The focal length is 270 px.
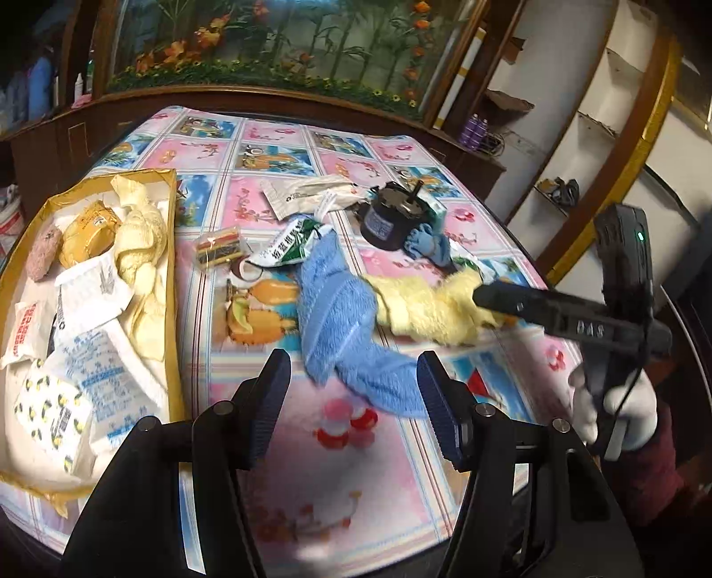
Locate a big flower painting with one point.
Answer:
(276, 40)

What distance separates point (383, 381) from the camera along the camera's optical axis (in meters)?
0.183

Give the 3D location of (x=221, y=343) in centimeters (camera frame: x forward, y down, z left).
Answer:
(18.0, 3.8, 9.4)

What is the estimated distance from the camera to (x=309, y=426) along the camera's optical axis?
16.2 cm

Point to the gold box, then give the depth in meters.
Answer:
(171, 248), 0.161 meters

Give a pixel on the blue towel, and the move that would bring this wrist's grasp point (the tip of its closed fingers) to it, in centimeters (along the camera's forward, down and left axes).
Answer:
(337,306), offset (4.7, -2.5, 0.9)

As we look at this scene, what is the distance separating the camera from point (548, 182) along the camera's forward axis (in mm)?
1053

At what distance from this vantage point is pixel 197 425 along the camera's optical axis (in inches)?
2.56

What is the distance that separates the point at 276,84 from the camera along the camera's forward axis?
100.1cm

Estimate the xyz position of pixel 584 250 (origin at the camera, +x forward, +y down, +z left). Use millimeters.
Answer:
(988, -202, -1143)

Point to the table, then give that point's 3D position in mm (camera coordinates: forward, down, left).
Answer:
(276, 147), at (447, -267, 141)

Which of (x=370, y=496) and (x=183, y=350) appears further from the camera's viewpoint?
(x=183, y=350)

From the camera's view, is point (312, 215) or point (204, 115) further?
point (204, 115)

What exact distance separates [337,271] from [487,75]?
1741mm

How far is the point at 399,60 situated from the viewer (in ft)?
3.491

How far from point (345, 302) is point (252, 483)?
131 mm

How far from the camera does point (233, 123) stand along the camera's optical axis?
487 millimetres

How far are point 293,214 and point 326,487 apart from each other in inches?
10.53

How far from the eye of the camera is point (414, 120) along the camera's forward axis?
4.311ft

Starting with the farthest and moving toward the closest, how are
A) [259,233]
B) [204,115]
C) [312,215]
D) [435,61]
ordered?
1. [435,61]
2. [204,115]
3. [312,215]
4. [259,233]

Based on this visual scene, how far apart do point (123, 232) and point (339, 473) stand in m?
0.236
